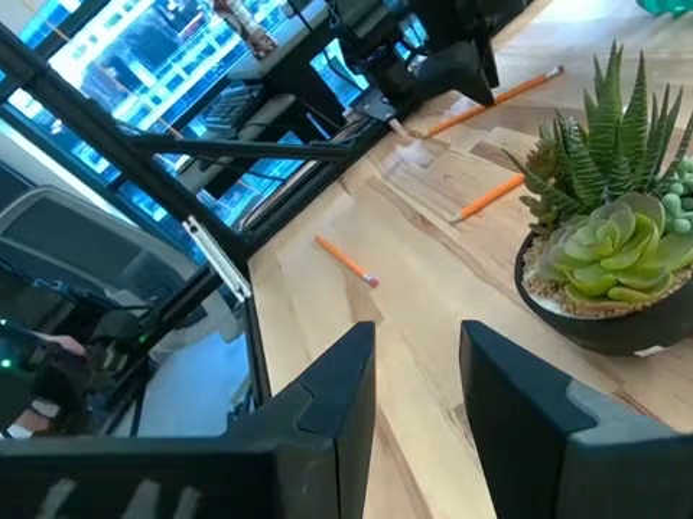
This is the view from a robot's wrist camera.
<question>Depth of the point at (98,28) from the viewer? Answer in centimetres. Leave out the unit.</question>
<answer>321</answer>
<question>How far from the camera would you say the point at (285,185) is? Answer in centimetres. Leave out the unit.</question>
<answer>80</answer>
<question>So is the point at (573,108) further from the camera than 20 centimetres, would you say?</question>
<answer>yes</answer>
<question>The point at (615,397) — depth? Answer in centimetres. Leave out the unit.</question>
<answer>24</answer>
